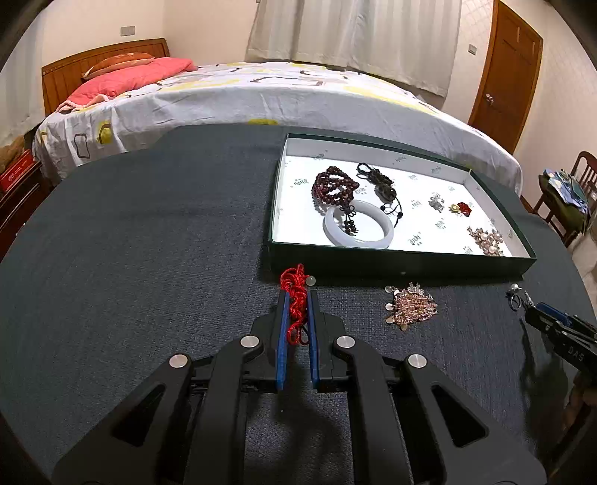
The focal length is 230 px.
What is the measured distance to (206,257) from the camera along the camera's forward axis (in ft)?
0.587

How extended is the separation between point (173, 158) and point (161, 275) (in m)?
0.216

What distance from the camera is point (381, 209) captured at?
243mm

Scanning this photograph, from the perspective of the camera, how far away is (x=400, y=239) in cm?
21.4

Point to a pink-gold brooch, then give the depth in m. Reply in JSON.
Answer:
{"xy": [410, 306], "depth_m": 0.160}

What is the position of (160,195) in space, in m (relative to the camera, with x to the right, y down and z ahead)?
(-0.163, -0.054, 0.231)

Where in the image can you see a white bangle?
(358, 228)

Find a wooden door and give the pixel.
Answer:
[508,71]

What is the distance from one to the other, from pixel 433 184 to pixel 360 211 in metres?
0.173

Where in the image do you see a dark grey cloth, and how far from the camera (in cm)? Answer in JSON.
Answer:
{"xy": [149, 261], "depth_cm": 16.9}

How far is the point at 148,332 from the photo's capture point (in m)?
0.127

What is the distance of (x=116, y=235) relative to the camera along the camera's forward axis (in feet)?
0.600

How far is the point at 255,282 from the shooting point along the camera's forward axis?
6.64 inches

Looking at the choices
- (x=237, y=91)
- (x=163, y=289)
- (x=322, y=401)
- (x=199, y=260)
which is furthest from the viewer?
(x=237, y=91)

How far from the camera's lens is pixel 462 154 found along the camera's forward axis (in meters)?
0.475

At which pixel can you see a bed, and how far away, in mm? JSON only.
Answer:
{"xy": [261, 97], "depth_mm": 465}

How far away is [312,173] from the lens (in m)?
0.285

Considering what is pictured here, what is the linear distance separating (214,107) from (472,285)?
0.615 meters

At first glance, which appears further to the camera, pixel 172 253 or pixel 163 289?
pixel 172 253

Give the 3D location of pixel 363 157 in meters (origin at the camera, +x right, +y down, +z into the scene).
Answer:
(0.094, -0.122, 0.313)

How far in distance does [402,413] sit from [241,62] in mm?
2106

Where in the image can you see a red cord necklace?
[296, 299]

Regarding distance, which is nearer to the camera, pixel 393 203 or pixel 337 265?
pixel 337 265
